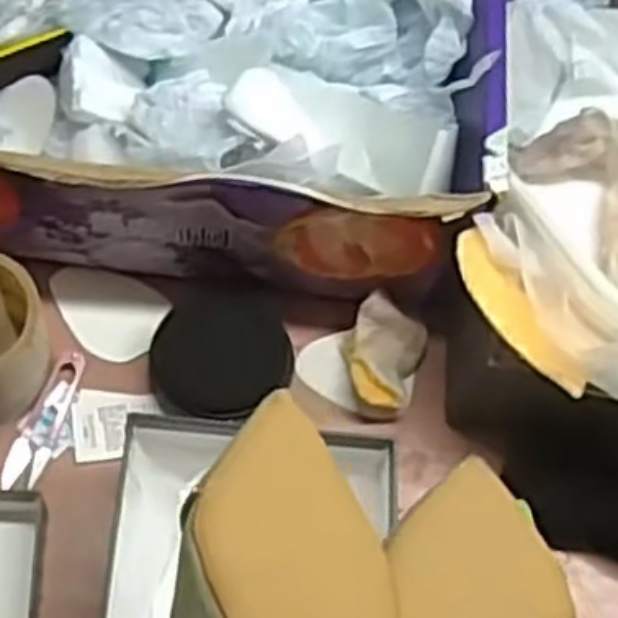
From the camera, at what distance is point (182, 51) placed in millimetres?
722

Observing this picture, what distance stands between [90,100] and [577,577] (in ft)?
1.45

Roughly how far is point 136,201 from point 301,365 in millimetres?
163

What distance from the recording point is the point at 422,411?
70.7 centimetres

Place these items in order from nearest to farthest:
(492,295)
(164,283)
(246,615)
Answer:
(246,615) < (492,295) < (164,283)

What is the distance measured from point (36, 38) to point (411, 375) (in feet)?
1.15

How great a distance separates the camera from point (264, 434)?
395mm

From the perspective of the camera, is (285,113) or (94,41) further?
(94,41)

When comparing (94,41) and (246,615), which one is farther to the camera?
(94,41)

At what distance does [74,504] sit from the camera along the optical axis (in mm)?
644

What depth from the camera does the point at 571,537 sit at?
680 millimetres

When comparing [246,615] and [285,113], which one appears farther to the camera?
[285,113]

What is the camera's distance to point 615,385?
60.1cm

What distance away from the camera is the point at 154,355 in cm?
67.5

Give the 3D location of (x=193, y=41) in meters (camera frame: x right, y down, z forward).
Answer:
(-0.082, -0.189, 0.729)

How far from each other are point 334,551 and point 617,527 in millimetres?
366

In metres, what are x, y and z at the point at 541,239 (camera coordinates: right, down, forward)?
(0.134, -0.040, 0.628)

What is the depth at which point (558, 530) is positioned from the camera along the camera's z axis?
68.1cm

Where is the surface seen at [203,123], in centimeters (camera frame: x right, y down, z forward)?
(-6.7, -11.7, 64.9)

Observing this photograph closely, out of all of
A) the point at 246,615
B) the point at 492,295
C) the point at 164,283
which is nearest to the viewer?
the point at 246,615

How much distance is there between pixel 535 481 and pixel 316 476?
33.2 centimetres

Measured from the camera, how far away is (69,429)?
2.171 feet

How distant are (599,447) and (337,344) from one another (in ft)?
0.58
